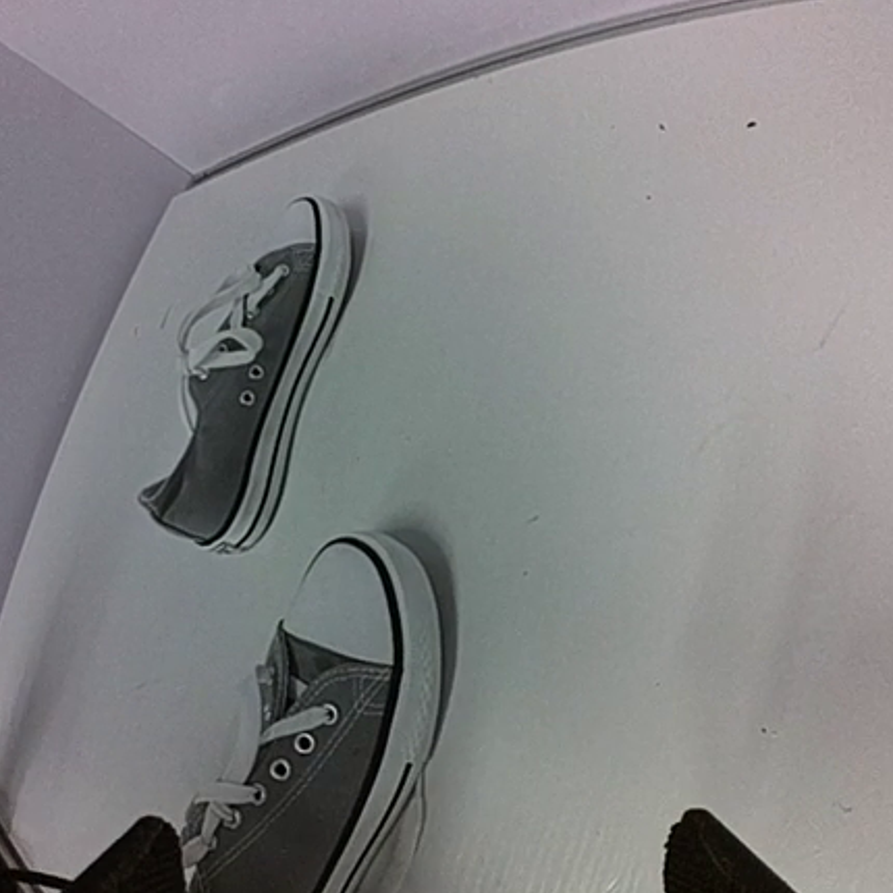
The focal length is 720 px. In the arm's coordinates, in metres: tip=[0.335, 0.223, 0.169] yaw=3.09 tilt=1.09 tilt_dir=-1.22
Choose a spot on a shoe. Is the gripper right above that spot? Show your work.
Shoe: at (254, 345)
Where the gripper would land: (727, 823)
Offset right in the picture ≈ -0.209 m
Offset up in the picture ≈ 0.270 m
Picture right, in the arm's axes = (cos(yaw), sin(yaw)) = (cos(3.09), sin(3.09)) = (-0.999, 0.052)
Picture up, in the arm's axes = (-sin(yaw), cos(yaw)) = (-0.052, -0.999)
Move = offset right · picture right + offset up · picture up = -0.209 · (-0.999, 0.052) + 0.270 · (-0.052, -0.999) = (0.195, -0.281) m
Goal = tip + move = (0.335, 0.223) + (0.195, -0.281) = (0.530, -0.058) m
Distance to move = √(0.195² + (-0.281)²) = 0.342 m
Lined up (within 0.02 m)? 0.342 ≥ 0.02, so no
